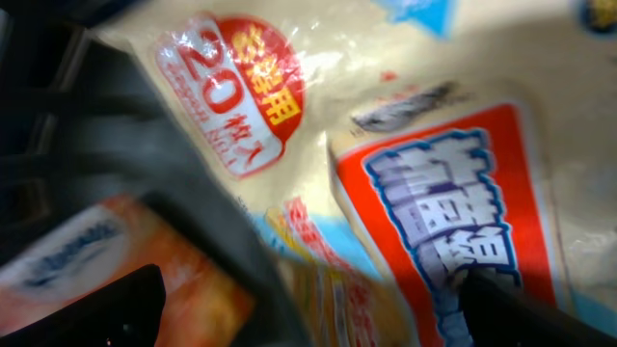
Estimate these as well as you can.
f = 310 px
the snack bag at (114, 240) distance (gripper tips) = 0.072 meters
